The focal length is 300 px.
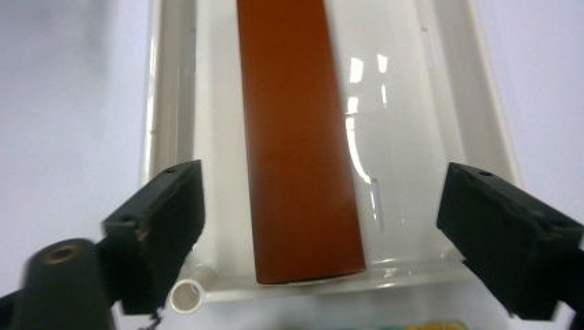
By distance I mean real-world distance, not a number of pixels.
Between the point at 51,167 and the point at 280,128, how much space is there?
152 mm

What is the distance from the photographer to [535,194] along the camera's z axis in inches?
8.23

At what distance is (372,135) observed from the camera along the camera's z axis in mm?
205

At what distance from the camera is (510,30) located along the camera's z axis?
23.7 cm

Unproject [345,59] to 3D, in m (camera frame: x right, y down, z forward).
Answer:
(0.039, -0.077, 0.216)

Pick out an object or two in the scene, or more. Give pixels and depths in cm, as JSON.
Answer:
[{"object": "white tray", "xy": [448, 103], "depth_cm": 21.2}, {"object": "brown Oreo box", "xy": [296, 129], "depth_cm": 14.3}]

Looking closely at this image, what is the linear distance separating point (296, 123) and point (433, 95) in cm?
12.6

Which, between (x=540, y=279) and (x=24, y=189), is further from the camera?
(x=24, y=189)

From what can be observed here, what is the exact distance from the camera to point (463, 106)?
7.95 inches

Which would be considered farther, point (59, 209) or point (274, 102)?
point (59, 209)

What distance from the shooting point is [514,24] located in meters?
0.24

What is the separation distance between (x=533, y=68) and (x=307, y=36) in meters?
0.20

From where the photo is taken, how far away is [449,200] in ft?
0.29

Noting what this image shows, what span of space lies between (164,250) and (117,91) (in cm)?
16.9

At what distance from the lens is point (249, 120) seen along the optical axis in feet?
0.47

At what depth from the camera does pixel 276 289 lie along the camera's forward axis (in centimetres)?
14.5

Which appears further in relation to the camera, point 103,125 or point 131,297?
point 103,125

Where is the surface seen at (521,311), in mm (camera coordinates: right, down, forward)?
(52, 33, 67)
